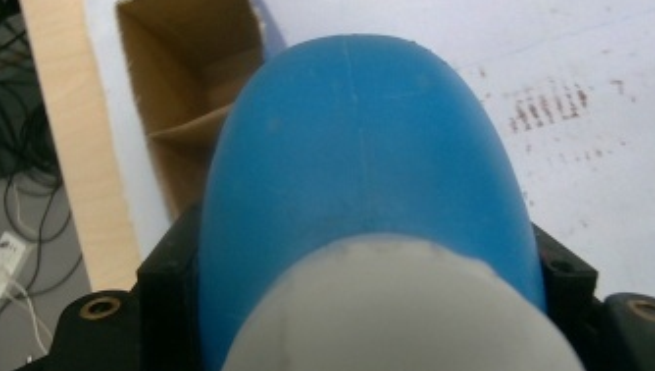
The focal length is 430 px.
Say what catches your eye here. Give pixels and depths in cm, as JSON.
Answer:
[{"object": "bottle", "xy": [359, 158], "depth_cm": 8.1}]

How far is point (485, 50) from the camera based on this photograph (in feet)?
1.40

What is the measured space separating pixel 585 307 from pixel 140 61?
12.61 inches

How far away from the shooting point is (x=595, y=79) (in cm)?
41.7

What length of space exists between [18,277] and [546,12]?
1486 millimetres

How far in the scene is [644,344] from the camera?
7.0 centimetres

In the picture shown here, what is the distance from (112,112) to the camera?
18.89 inches

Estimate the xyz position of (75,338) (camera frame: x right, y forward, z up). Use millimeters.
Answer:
(-43, 69, -26)

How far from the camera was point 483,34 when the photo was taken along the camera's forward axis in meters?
0.43

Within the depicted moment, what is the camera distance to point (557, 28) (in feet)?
1.38

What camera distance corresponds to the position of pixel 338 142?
83 mm

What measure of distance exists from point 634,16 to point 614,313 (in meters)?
0.45

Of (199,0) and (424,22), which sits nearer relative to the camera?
(199,0)

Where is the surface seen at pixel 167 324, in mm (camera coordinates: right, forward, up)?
(-32, 83, -28)

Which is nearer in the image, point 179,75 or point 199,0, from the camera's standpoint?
point 199,0

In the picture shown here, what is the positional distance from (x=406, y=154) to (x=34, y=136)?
4.622 feet

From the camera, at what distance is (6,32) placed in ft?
3.92

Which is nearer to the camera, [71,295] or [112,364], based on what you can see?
[112,364]
